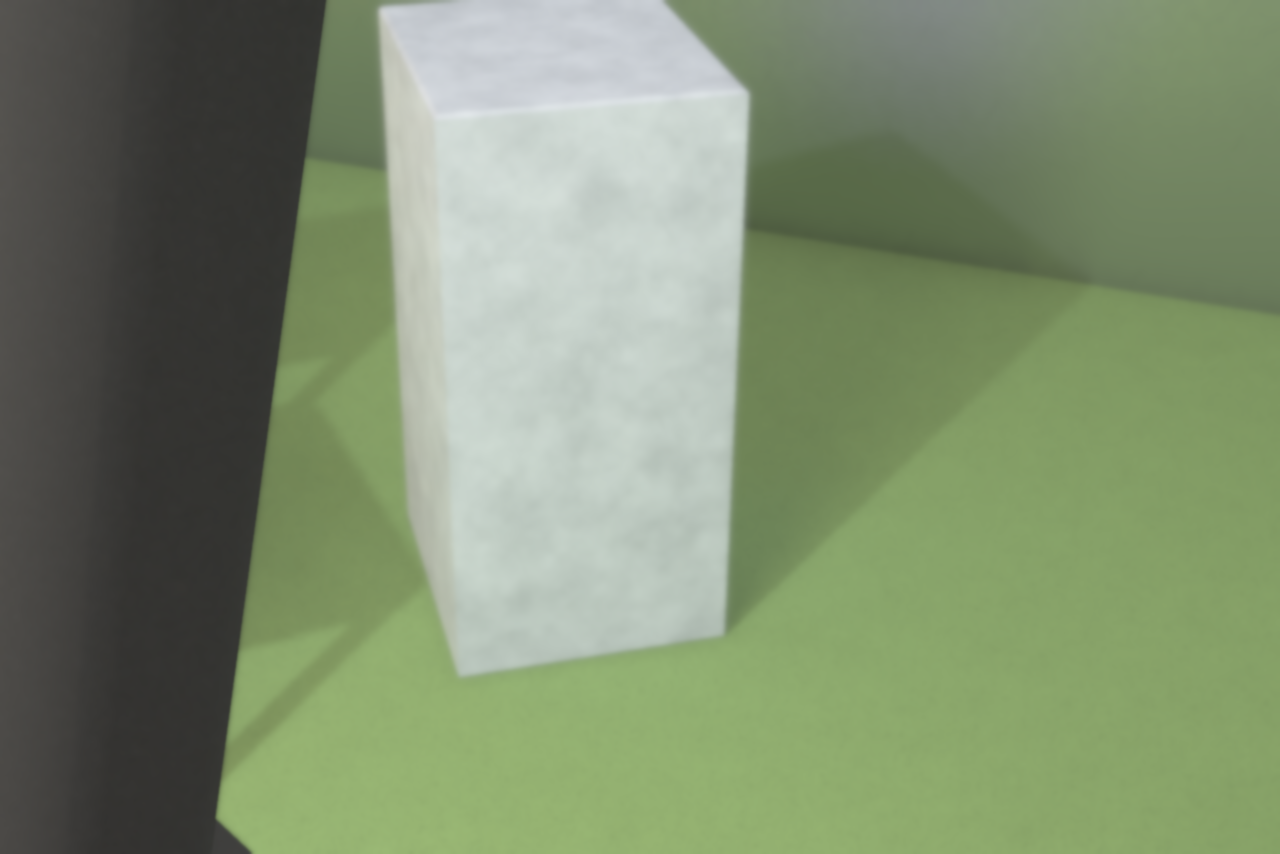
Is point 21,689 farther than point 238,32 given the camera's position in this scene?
Yes

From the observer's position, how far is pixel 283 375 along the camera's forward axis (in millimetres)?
2697

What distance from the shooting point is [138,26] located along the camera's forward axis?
0.247 meters

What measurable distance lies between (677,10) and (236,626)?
2.788 metres

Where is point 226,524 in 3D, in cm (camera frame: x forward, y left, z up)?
(30.7, 6.9, -1.6)

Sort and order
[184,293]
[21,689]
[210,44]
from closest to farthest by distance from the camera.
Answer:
1. [210,44]
2. [184,293]
3. [21,689]

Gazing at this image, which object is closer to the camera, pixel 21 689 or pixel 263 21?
pixel 263 21

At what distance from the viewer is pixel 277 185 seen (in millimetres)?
277

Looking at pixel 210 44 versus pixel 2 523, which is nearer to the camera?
pixel 210 44

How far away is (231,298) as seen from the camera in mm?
280

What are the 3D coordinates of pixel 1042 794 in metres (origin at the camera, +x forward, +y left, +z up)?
(1.935, -0.422, -0.385)

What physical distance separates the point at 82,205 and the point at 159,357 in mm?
28

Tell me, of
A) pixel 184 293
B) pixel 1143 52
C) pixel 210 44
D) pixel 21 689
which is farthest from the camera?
pixel 1143 52

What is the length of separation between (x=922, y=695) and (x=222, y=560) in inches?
71.96

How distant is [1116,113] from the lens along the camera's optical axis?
9.352 ft

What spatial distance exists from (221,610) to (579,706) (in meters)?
1.754

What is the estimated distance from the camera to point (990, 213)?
9.842 ft

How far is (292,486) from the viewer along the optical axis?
2.435 meters

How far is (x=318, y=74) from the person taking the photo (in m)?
3.321

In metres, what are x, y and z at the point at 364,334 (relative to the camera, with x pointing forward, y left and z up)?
(2.812, 0.419, 0.141)

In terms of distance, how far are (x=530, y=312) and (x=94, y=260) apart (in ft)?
5.312

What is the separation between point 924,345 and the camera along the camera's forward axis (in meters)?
2.807

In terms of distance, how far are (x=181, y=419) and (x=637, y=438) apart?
170.8 centimetres
